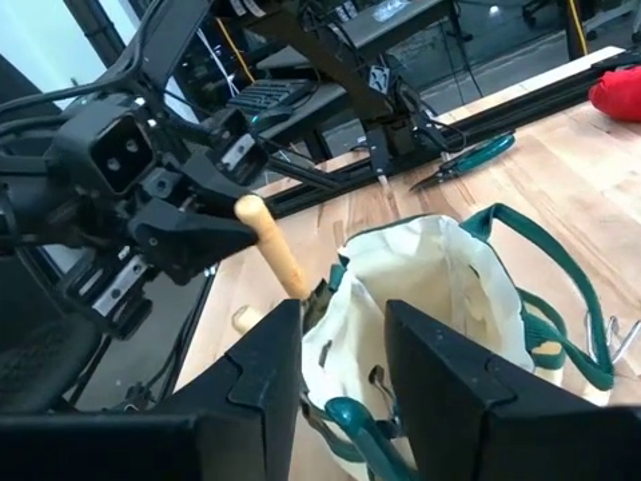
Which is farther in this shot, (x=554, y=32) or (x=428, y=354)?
(x=554, y=32)

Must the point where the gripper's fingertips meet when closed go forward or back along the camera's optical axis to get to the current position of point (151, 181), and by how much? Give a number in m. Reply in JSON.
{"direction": "forward", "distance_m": 0.184}

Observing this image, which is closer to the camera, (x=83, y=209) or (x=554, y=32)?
(x=83, y=209)

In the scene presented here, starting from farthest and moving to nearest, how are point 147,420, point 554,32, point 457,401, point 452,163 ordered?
1. point 554,32
2. point 452,163
3. point 457,401
4. point 147,420

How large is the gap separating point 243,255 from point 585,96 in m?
0.605

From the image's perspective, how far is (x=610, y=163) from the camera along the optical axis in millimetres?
531

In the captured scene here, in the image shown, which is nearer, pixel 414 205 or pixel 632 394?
pixel 632 394

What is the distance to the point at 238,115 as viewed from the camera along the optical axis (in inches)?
13.10

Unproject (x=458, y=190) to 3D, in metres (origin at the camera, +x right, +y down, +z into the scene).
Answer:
(0.197, -0.072, 0.625)

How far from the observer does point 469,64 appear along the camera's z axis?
3.707 metres

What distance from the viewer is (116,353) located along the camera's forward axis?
2.403 meters

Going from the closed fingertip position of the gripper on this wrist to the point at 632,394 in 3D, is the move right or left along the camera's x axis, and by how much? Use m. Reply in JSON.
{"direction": "right", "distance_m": 0.215}

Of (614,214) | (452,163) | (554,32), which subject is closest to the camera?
(614,214)

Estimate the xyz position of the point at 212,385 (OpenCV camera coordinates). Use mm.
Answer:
(-16, 21, 62)

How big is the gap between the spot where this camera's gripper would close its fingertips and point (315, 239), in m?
0.573

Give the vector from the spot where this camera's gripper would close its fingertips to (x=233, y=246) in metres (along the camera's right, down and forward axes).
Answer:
(-0.062, -0.015, 0.158)

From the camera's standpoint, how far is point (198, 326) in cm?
62.2

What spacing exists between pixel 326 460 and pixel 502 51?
420.5 cm

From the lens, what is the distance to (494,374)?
0.219ft

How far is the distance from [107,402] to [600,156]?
7.300 feet

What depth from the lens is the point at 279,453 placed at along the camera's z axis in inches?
2.82

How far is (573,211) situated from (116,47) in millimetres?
673

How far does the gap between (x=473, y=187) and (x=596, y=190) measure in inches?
6.03

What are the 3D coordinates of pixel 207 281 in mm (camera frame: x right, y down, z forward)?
(-190, 68, 721)

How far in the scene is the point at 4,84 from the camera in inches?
104.32

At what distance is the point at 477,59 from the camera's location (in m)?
3.848

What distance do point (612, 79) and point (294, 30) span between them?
0.412 meters
